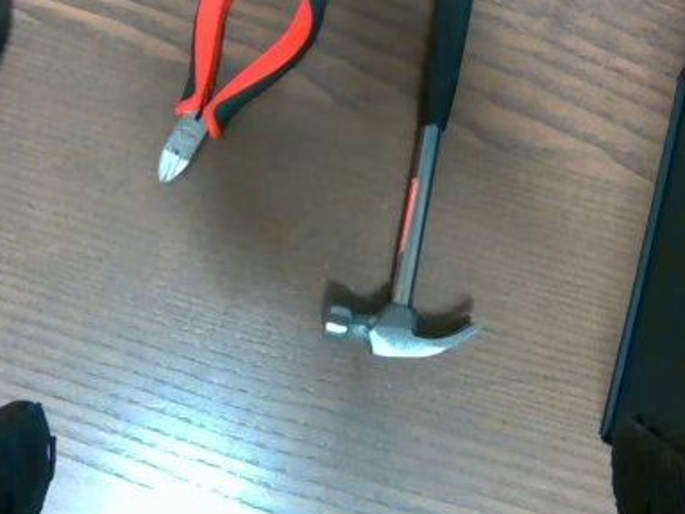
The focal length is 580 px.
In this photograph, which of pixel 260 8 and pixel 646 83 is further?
pixel 646 83

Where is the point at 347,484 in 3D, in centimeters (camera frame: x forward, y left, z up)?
(25.5, -0.2, -9.8)

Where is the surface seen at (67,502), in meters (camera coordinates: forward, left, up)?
(0.241, 0.114, -0.101)

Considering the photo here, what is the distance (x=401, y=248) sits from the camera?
25.8cm

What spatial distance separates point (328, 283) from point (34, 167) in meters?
0.14

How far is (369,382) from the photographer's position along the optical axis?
25.8 centimetres

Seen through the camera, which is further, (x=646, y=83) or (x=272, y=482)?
(x=646, y=83)

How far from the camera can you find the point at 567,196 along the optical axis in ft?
0.90

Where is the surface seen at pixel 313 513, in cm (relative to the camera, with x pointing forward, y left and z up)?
(25.2, 1.2, -10.9)

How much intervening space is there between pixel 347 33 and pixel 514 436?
0.652 feet

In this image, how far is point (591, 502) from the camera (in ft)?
0.88

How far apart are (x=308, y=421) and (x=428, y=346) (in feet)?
0.20

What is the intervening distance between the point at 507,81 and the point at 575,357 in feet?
0.43

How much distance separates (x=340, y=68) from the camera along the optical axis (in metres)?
0.27

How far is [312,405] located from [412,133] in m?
0.13

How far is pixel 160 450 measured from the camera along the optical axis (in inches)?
9.70

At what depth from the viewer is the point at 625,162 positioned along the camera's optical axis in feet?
0.91

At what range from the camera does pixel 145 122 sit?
0.831ft

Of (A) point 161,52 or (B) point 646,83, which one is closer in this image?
(A) point 161,52

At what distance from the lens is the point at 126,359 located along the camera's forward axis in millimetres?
247

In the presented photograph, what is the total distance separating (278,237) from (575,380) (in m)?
0.15
